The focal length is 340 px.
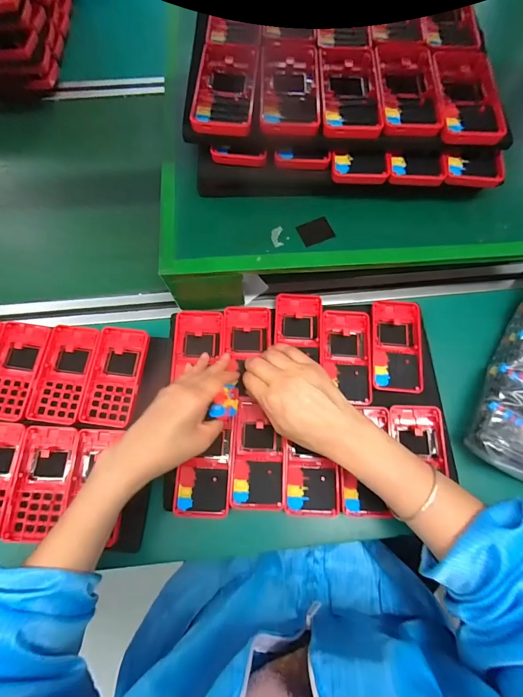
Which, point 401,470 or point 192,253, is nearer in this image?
point 401,470

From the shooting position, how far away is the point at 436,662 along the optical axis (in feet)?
1.050

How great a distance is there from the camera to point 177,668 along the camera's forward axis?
264 millimetres

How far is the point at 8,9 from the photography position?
1.737ft

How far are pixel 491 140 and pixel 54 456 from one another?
1.976 feet

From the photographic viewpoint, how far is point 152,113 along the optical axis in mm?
681

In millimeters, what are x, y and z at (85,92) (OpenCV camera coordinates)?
(-336, -487, 648)

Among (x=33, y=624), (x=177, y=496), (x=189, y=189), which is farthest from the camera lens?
(x=189, y=189)

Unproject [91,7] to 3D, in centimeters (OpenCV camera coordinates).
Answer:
(-41.3, -83.0, 82.9)

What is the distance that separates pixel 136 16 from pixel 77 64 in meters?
0.227

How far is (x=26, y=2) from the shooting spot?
1.827ft

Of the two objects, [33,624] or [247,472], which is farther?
[247,472]

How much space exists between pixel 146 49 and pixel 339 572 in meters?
1.304

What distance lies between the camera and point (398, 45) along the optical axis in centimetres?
39.7

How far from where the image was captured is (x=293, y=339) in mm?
453

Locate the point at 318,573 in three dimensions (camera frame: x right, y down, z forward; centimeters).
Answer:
(7.0, 27.4, 41.4)

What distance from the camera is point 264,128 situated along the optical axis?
0.353 meters

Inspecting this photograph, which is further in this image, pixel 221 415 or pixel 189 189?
pixel 189 189

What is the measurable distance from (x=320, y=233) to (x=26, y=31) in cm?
62.4

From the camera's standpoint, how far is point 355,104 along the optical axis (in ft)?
1.206

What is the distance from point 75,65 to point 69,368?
0.855 metres

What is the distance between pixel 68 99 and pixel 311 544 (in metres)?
0.858

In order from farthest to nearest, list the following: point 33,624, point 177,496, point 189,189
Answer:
point 189,189 > point 177,496 > point 33,624
